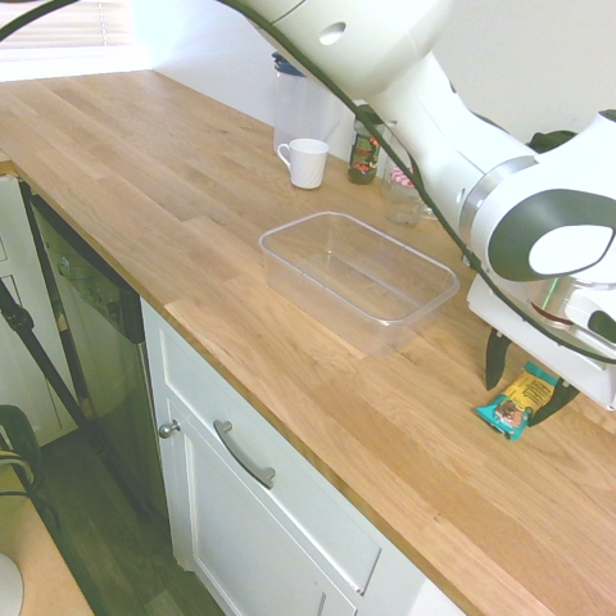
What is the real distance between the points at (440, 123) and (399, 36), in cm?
18.9
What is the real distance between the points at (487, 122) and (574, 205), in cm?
13.7
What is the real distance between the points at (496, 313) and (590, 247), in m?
0.190
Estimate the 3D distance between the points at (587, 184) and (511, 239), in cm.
6.9
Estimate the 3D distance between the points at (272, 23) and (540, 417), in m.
0.500
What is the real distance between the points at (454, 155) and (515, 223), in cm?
10.1
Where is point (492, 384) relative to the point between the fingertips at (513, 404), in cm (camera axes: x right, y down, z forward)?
-2.1, -2.3, 1.7
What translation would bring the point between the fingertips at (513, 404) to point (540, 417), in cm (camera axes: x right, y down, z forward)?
1.2, 0.6, -4.4
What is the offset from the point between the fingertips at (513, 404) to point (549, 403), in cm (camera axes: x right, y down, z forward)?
1.4, -1.4, -6.2
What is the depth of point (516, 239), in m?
0.374
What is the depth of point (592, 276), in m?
0.436
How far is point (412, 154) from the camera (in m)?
0.449
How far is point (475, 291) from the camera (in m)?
0.581
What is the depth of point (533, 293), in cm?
48.4
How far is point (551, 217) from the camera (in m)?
0.362
